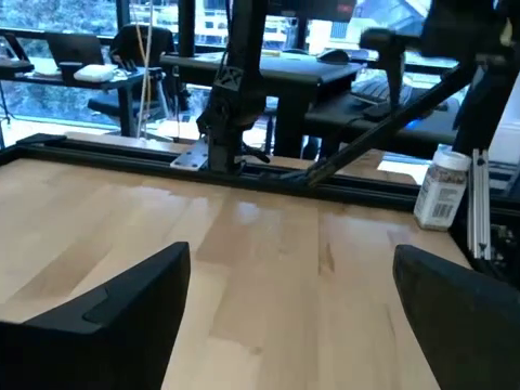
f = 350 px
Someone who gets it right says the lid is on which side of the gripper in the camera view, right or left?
Right.
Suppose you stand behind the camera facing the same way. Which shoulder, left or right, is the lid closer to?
Right.
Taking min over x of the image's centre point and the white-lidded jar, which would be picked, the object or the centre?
The centre.
